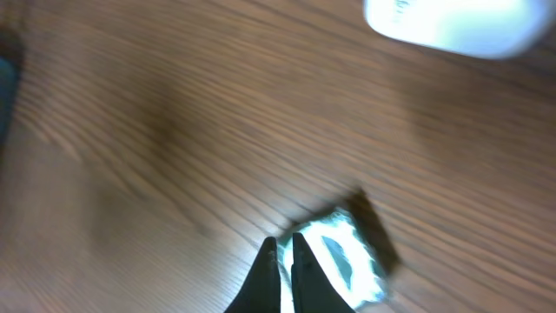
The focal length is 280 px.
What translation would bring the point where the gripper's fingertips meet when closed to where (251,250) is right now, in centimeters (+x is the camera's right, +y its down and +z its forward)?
(-2.0, 4.5, 14.2)

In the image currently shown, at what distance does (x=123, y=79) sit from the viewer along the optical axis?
290 mm

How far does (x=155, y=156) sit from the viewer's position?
274 millimetres

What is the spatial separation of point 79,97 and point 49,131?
0.205 feet

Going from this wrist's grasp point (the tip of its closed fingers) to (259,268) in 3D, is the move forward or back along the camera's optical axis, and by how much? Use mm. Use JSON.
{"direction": "back", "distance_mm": 23}

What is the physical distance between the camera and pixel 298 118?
8.85 inches

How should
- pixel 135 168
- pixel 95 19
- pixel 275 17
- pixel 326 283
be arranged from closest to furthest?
pixel 326 283
pixel 275 17
pixel 135 168
pixel 95 19

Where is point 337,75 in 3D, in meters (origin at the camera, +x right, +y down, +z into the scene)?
(0.047, -0.061, 0.215)

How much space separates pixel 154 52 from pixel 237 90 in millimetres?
104

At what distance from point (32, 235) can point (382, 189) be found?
401 millimetres

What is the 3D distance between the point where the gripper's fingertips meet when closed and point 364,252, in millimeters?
109

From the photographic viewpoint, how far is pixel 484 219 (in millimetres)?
180

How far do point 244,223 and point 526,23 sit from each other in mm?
221

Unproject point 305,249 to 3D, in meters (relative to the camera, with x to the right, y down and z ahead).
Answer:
(0.009, 0.027, 0.081)

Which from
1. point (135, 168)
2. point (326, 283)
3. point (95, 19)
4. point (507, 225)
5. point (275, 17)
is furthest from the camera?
point (95, 19)

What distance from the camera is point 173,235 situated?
26.5cm

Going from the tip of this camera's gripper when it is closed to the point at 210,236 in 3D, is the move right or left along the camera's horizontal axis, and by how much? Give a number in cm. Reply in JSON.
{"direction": "left", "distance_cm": 5.8}

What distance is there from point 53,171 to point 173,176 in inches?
6.84

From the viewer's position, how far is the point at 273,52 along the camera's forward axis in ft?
0.765

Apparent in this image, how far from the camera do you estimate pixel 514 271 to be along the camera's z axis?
17.5cm

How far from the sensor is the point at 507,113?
0.177 metres

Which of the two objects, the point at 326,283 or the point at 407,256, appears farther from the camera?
the point at 407,256

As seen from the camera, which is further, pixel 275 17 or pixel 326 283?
pixel 275 17

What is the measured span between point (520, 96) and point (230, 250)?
237 millimetres

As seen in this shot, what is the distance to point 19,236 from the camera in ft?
1.135

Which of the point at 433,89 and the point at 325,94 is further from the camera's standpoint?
the point at 325,94

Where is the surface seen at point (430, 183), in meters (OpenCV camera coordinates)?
(0.106, 0.020, 0.192)
